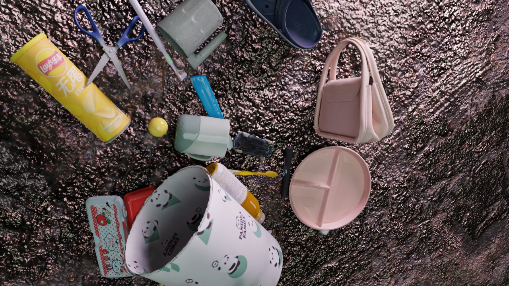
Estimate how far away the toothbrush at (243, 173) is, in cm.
87.5
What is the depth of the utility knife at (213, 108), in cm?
80.8
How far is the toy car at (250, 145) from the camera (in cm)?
85.5
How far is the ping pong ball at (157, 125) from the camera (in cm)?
75.8
